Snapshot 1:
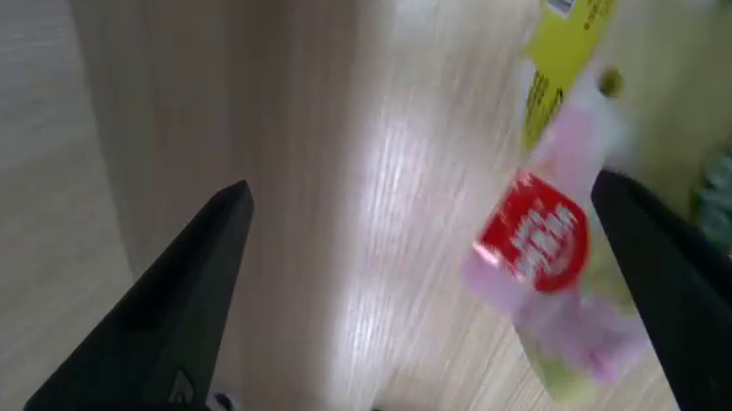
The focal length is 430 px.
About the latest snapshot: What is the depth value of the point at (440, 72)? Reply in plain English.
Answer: The point at (440, 72) appears at a camera distance of 251 mm.
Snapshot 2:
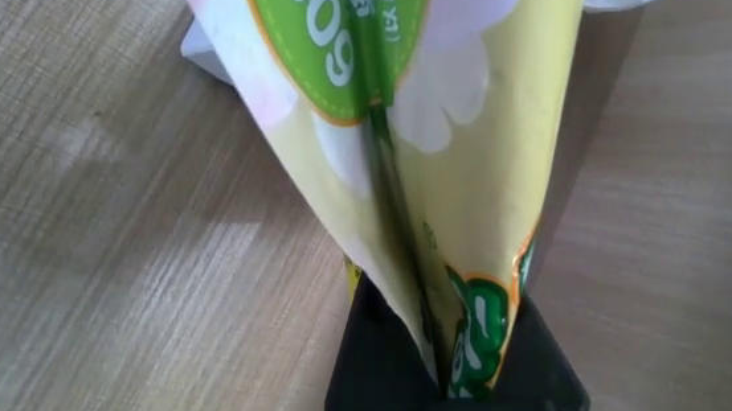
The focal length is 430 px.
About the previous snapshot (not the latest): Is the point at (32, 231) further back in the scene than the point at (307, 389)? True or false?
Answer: false
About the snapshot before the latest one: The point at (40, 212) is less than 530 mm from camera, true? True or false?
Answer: true
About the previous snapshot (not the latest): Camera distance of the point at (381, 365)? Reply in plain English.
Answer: Seen from the camera, the point at (381, 365) lies at a depth of 387 mm.
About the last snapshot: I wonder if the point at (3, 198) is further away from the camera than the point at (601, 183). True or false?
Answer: false
